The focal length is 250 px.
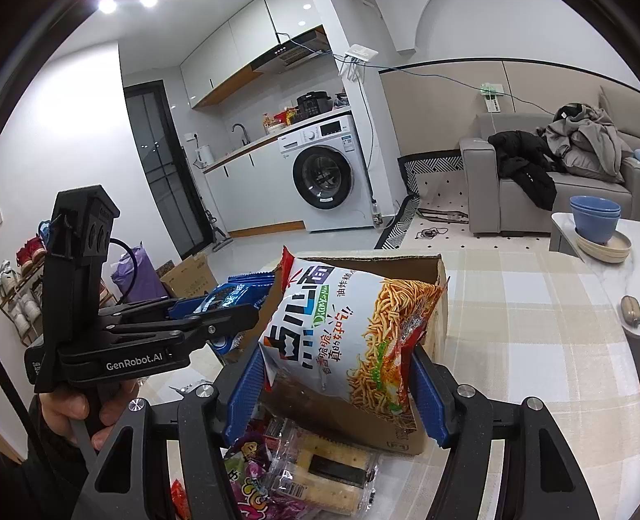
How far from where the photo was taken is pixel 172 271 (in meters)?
1.75

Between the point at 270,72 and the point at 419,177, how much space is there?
2312 mm

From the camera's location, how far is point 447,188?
230.3 centimetres

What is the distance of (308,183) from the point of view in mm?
2232

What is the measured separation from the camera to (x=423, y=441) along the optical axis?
165 mm

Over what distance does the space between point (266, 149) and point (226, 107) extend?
1.71 m

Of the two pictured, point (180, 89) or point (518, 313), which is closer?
point (518, 313)

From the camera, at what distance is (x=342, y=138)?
1.83 metres

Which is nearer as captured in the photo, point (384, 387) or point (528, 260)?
point (384, 387)

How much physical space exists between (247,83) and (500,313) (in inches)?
156.32

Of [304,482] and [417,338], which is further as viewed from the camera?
[304,482]

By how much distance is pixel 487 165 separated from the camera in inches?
47.14

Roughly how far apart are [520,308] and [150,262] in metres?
2.04

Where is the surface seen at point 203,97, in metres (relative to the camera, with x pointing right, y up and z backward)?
(-1.699, 2.370, -2.776)

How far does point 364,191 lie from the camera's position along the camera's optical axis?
1.99 metres

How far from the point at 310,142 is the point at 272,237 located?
1.33m

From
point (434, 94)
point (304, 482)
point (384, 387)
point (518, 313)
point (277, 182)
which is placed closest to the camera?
point (384, 387)

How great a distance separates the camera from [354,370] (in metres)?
0.09

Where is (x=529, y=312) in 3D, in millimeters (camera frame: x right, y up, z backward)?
(327, -76, -285)

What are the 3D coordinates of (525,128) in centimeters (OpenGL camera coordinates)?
(184.4, 127.1, -148.2)

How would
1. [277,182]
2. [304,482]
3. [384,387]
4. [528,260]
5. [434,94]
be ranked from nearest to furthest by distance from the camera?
1. [384,387]
2. [304,482]
3. [528,260]
4. [434,94]
5. [277,182]

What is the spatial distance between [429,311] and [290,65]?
3.46m
